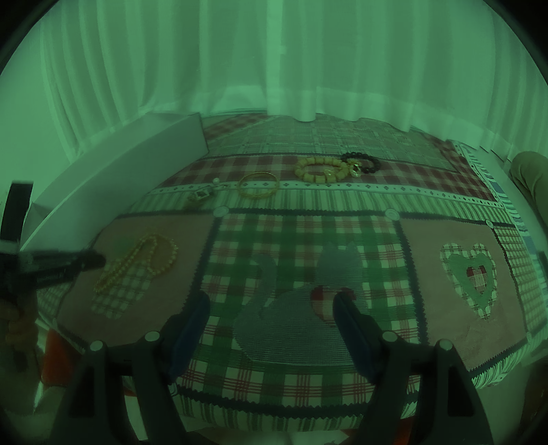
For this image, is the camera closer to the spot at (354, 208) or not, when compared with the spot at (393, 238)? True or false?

False

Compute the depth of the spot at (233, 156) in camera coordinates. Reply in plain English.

It's roughly 40.4 cm from the lens.

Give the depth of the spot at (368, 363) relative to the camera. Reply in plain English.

I'd say 6.5 cm.

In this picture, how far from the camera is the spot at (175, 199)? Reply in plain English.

Looks like 33.0 cm.

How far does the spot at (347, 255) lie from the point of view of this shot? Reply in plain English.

That's 23.2 cm.

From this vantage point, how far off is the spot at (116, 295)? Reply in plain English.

The depth is 21.4 cm.

